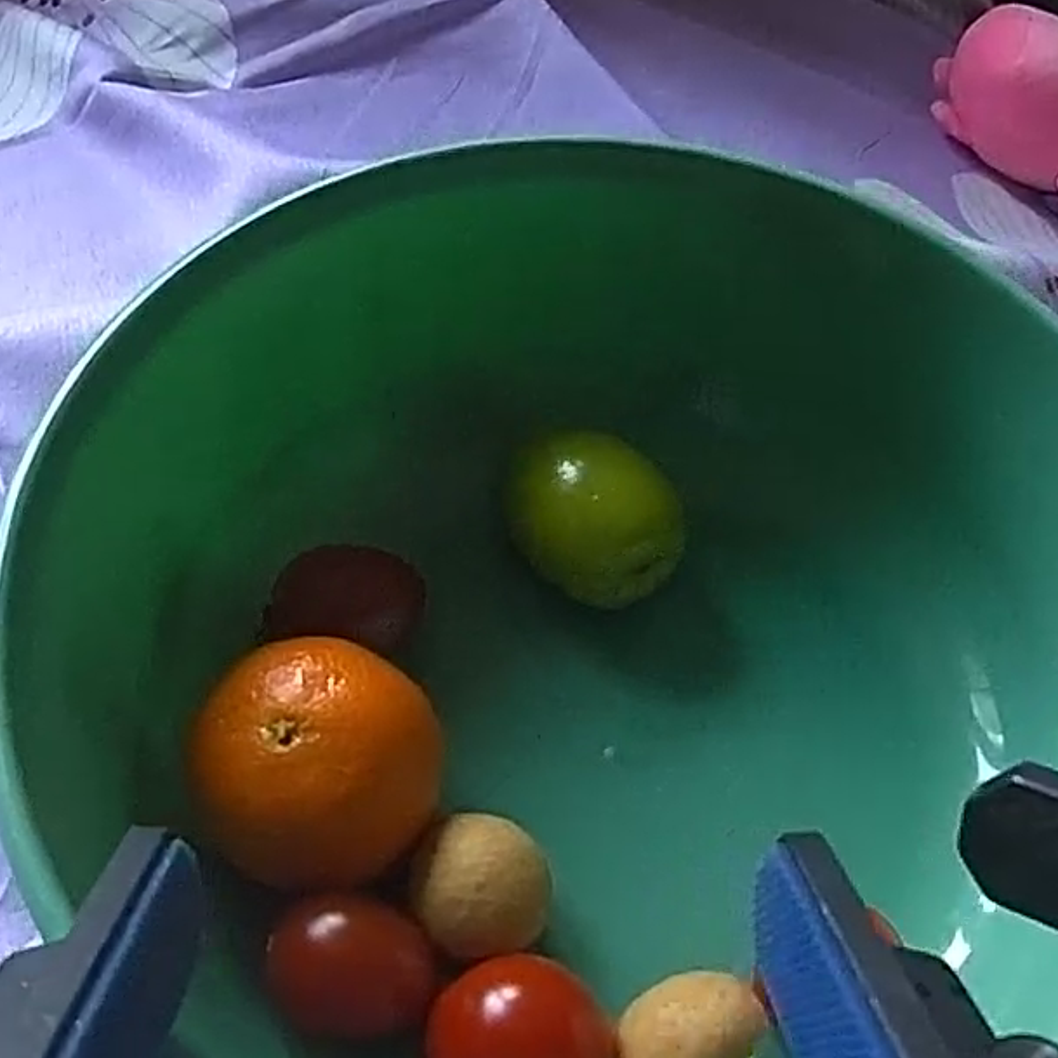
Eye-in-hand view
**If this photo were flipped left-to-right, on which side would the green bowl at [923, 282] appear, left or right?**
Left

**If one sentence says the green bowl at [923, 282] is not left of centre and another says the green bowl at [923, 282] is not right of centre, which sentence is wrong, the first or the second?**
The second

